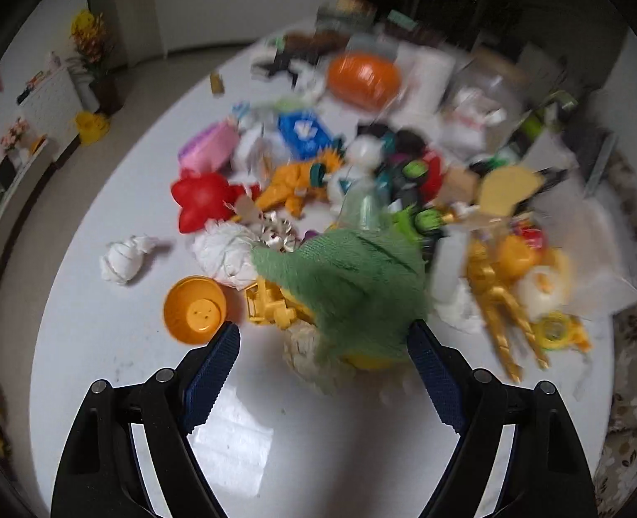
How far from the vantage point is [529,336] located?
0.152 metres

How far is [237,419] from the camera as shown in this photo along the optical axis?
150 mm

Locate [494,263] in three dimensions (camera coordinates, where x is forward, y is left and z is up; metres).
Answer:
(0.173, -0.144, -0.004)

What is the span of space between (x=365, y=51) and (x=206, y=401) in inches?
18.36

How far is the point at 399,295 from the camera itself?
0.109 meters

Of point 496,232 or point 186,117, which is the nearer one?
point 496,232

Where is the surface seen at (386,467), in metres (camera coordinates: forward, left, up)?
(0.138, -0.049, -0.155)

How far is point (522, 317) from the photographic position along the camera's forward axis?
0.511ft

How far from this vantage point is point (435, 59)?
24.9 cm

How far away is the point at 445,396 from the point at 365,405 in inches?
4.34

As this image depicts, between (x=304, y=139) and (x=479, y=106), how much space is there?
0.219 meters

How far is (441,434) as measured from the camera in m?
0.150

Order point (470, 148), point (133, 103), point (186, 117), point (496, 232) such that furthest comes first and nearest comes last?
1. point (133, 103)
2. point (186, 117)
3. point (470, 148)
4. point (496, 232)

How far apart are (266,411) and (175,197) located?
0.182 metres

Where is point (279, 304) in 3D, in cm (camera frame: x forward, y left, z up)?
(15.8, 2.5, -2.8)

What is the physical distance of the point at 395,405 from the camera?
162 mm

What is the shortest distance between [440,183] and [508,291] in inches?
4.81

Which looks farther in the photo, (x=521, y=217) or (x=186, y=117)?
(x=186, y=117)

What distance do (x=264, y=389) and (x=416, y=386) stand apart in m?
0.114

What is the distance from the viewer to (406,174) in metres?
0.195

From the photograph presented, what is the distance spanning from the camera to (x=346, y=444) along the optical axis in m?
0.147

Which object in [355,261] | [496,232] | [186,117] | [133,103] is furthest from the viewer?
[133,103]
